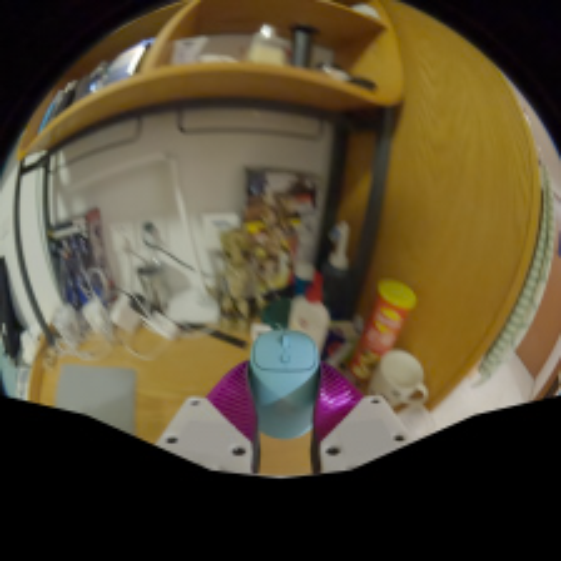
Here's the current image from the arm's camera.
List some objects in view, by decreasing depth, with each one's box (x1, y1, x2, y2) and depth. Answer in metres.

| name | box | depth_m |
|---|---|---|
| gold robot figurine | [218, 228, 265, 331] | 0.513 |
| white cable | [118, 338, 173, 361] | 0.420 |
| white bottle with red cap | [288, 273, 331, 353] | 0.398 |
| white mug | [368, 351, 428, 406] | 0.359 |
| red chip can | [351, 280, 416, 381] | 0.313 |

